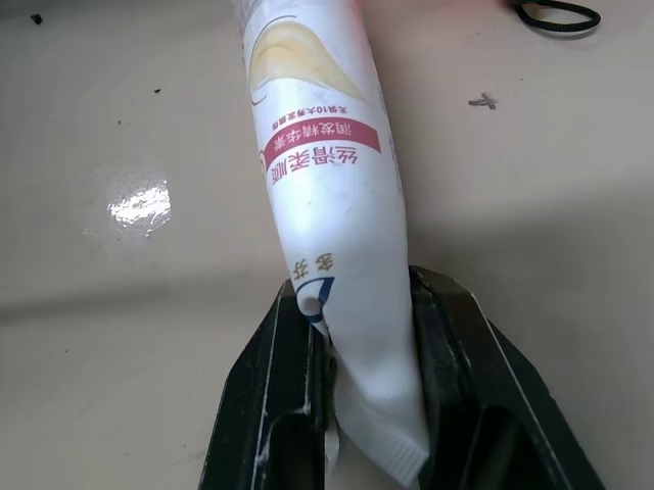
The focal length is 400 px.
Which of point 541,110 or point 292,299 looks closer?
point 292,299

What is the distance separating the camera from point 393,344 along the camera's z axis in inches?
2.65

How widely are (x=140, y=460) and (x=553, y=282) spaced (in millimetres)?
106

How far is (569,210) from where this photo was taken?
0.10 meters

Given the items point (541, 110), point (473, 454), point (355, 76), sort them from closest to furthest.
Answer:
point (473, 454) → point (355, 76) → point (541, 110)

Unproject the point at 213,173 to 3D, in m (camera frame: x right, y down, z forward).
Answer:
(-0.034, -0.023, 0.126)

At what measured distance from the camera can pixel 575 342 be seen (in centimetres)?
9.0

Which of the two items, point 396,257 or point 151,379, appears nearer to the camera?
point 396,257

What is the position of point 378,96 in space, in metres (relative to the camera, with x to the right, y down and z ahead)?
(0.013, -0.033, 0.091)

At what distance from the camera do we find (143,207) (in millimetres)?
125

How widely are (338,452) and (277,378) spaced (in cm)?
3.3

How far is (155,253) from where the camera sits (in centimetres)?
11.6

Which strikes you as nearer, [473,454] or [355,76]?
[473,454]

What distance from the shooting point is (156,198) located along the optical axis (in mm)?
125

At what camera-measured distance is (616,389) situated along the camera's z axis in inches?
3.36

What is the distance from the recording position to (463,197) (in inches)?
4.32

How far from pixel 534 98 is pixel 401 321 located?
0.10m

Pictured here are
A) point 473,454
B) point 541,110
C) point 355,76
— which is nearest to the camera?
point 473,454

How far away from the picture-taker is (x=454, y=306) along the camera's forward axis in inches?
2.83

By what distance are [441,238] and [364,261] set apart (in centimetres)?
4.5

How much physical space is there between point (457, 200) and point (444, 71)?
0.164ft

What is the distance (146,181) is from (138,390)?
65mm

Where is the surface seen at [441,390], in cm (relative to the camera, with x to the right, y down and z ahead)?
(1.8, 2.2, 6.1)
